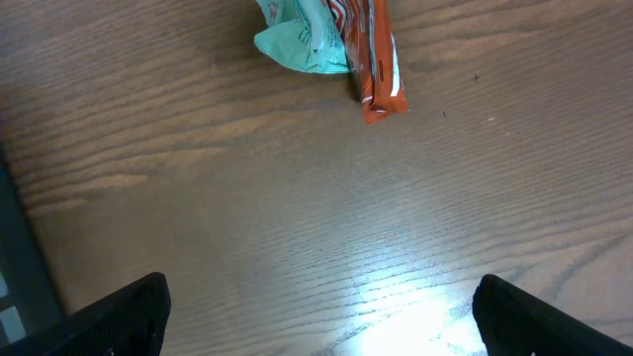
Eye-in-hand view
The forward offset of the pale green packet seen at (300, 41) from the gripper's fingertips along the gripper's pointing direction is 0.17 metres.
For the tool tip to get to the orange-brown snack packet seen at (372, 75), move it 0.04 metres right, 0.04 metres up and 0.17 metres forward.
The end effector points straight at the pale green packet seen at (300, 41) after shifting 0.01 metres left and 0.06 metres up.
